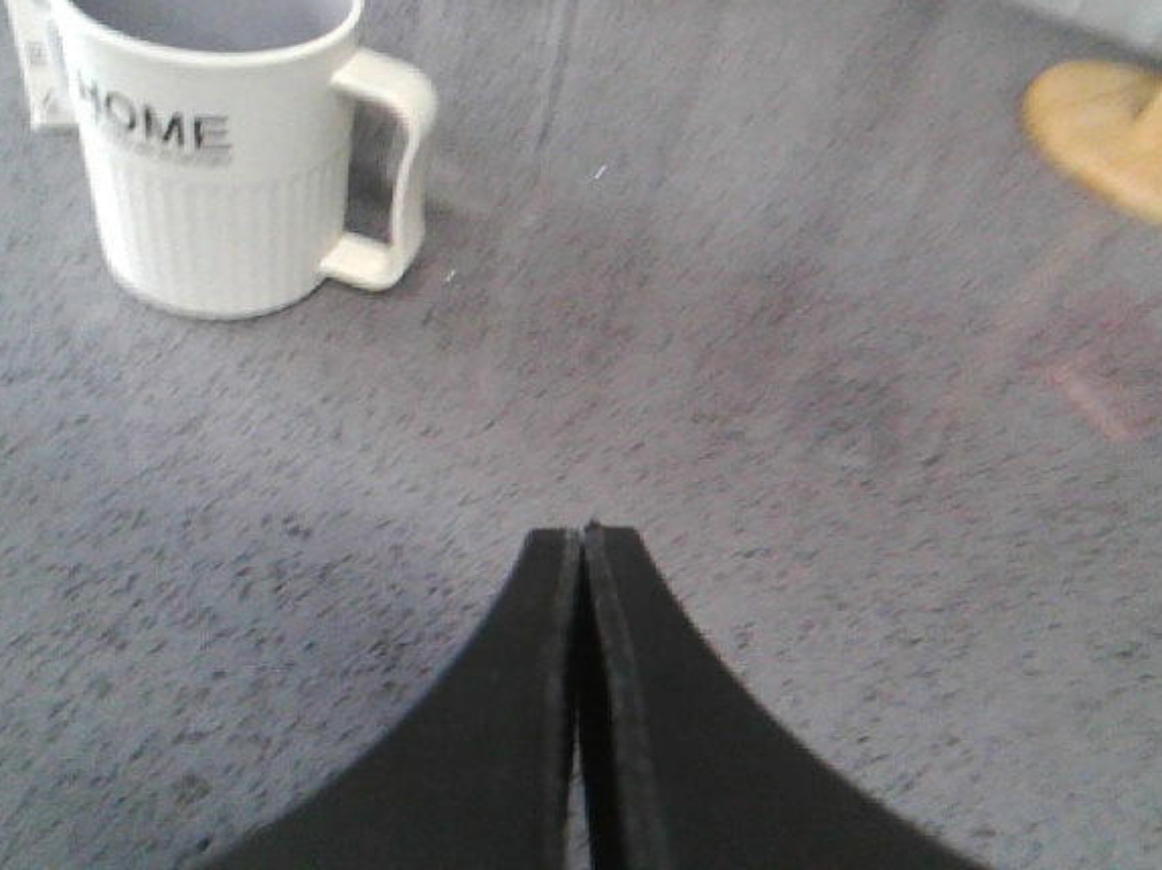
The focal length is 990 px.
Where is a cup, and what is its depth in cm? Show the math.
Pixel: (217, 71)
Opposite edges: (82, 137), (415, 70)
Apparent size = √((415 - 82)² + (137 - 70)²) = 340 px
Real size ≈ 9.5 cm
Distance = focal length · real size / apparent size = 990 · 9.5 / 340 = 27.7 cm
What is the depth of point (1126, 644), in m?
0.308
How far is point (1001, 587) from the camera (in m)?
0.312
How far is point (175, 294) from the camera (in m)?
0.313
